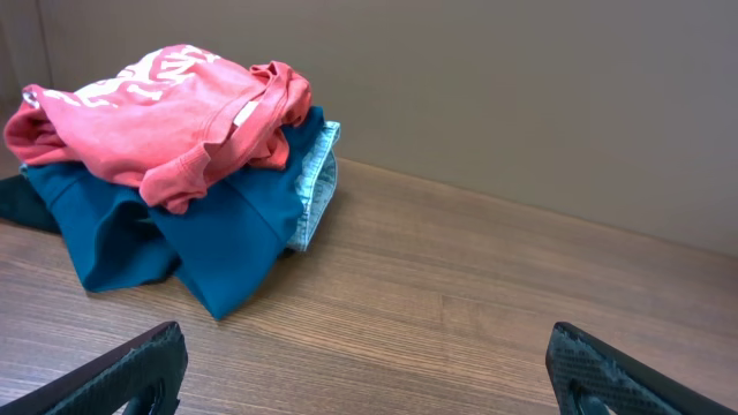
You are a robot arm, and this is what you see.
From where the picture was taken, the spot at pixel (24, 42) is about 55.3 cm away.
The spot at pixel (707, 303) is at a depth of 49.7 cm.
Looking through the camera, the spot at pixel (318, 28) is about 53.1 cm away.
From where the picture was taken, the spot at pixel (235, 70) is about 39.4 cm away.
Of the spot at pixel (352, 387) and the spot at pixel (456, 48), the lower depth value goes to the spot at pixel (352, 387).
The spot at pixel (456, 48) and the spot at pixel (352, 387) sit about 46.0 cm from each other.
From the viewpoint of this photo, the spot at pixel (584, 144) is 57.7 cm away.
